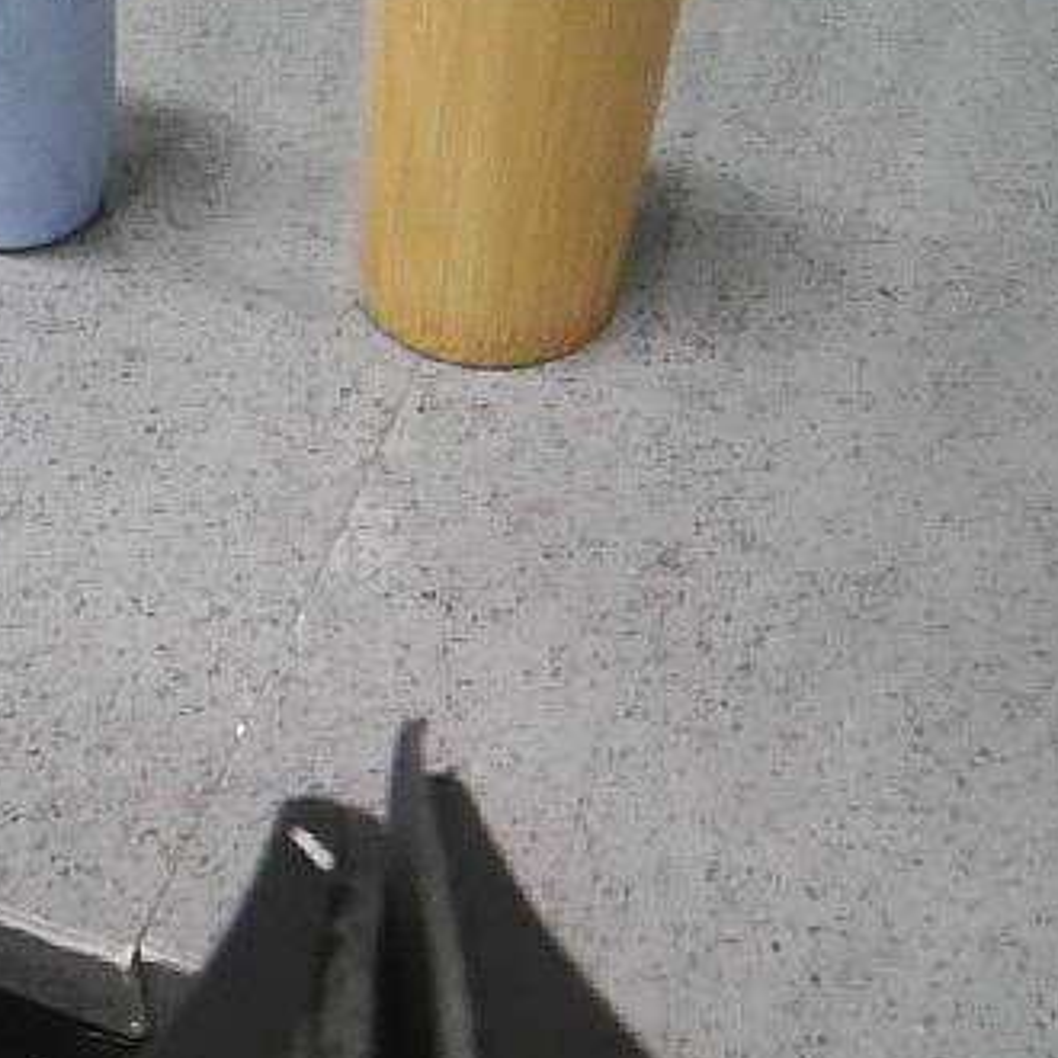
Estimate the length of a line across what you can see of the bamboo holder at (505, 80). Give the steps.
Physical size ≈ 7.5 cm
Endpoints: (368, 53), (654, 110)
Size in pixels = √((654 - 368)² + (110 - 53)²) = 292 px
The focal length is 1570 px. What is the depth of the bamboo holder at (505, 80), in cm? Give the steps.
Depth = focal length × physical size / size in pixels = 1570 × 7.5 / 292 = 40.3 cm
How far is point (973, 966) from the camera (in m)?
0.34
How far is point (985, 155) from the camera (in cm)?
53.5
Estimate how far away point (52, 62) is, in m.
0.43
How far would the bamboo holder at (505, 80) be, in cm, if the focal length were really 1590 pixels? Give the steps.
Depth = focal length × physical size / size in pixels = 1590 × 7.5 / 292 = 40.8 cm
